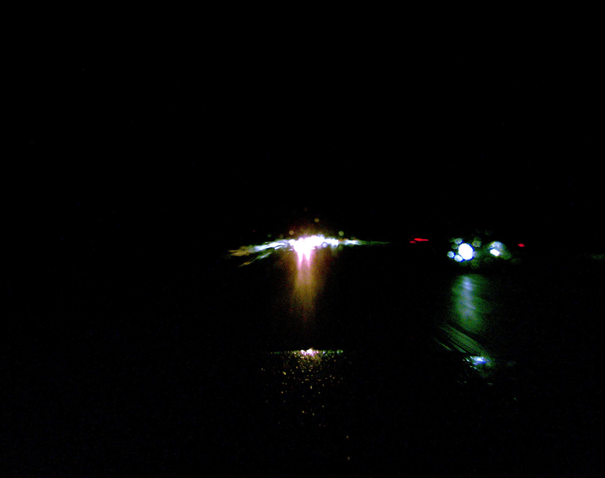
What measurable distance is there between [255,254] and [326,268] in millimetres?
13789

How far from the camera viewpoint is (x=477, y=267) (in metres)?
10.5

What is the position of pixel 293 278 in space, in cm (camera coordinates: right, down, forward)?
(-45, 159, 911)

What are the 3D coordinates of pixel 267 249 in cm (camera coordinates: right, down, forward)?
(-561, 126, 3267)

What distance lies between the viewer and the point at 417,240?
43.0 ft

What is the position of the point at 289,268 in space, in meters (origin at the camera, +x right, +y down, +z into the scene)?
(-0.82, 1.56, 12.43)

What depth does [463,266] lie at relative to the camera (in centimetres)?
1093

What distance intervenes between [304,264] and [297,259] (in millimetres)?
4043

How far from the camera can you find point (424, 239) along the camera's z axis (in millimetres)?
13142

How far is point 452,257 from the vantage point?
1104 cm

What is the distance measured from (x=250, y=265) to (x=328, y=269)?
5.95m

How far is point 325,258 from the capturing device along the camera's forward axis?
1748 cm

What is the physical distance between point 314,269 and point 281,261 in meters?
5.82

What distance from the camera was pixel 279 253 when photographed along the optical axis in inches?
1035

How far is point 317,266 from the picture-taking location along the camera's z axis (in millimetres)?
13054

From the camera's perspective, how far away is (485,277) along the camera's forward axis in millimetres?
8079

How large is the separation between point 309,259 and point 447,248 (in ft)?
30.4

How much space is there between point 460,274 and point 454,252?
279cm
